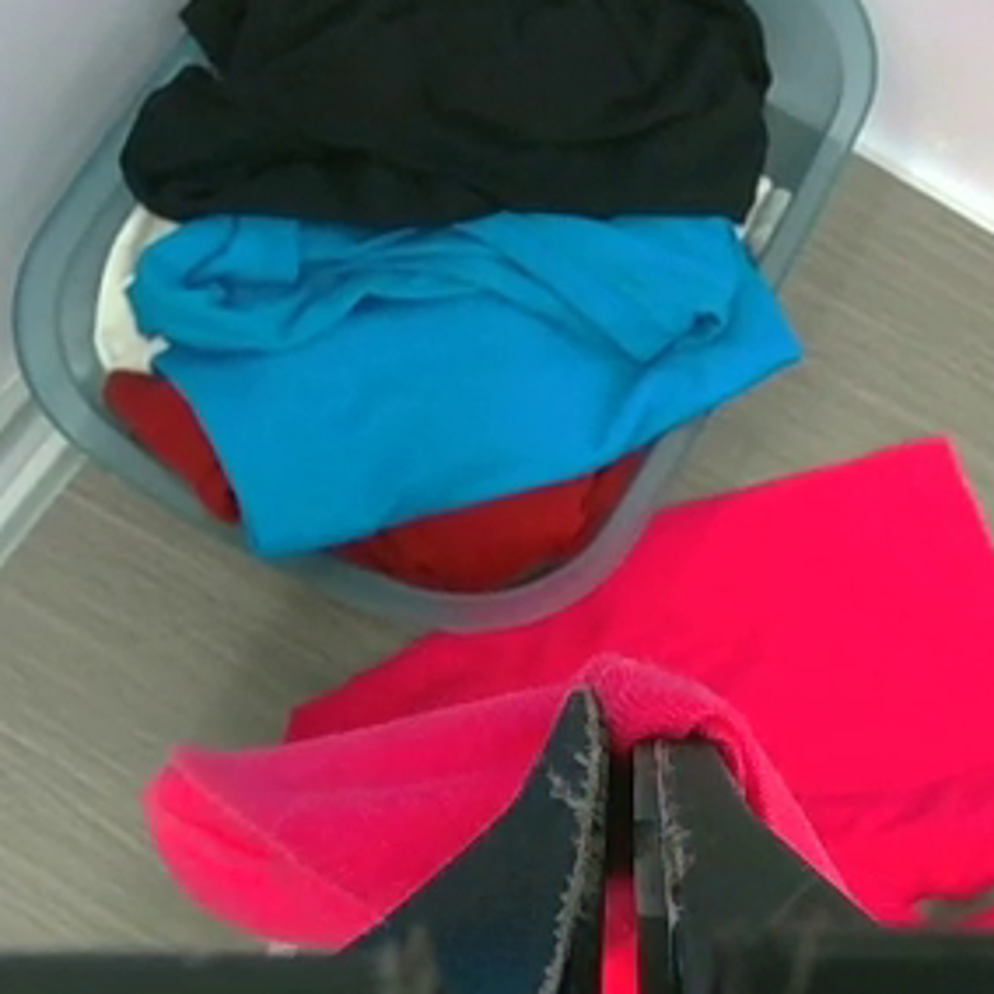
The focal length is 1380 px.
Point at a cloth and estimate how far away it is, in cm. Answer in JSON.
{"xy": [488, 47], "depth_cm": 53.3}
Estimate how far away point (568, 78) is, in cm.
54.5
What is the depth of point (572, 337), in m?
0.526
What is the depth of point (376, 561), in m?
0.498
